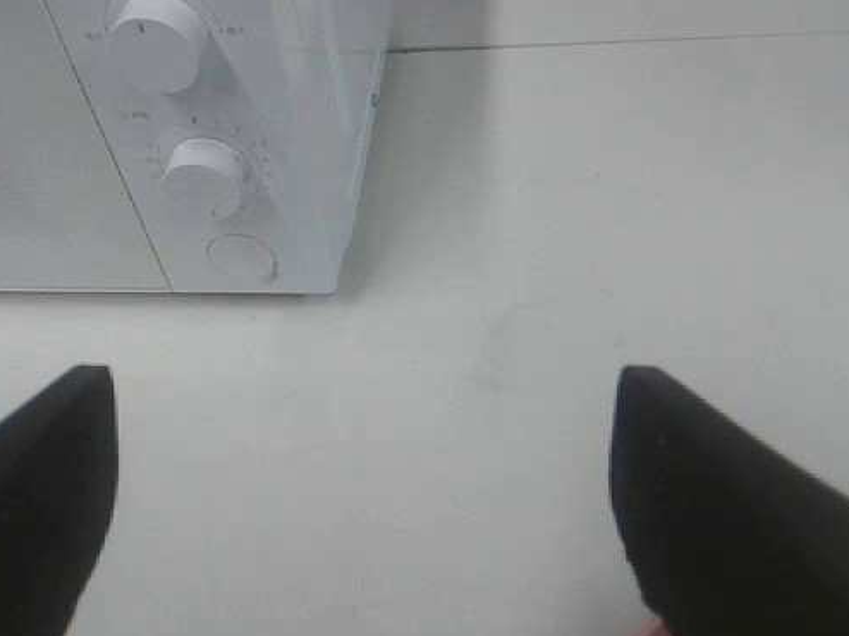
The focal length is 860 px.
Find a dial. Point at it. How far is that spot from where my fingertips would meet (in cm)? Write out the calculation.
Where the fingertips would meet: at (367, 422), depth ≈ 12.0 cm
Dial: at (157, 43), depth ≈ 33.6 cm
Forward = object depth − fingertip depth = 33.6 − 12.0 = 21.6 cm
Right of the fingertips ≈ -8.2 cm
Down from the fingertips ≈ -9.2 cm
Total distance = √(forward² + right² + down²) = √(21.6² + (-8.2)² + (-9.2)²) = 24.9 cm
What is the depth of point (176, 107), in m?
0.377
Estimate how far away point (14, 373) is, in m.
0.462
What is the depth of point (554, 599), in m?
0.345
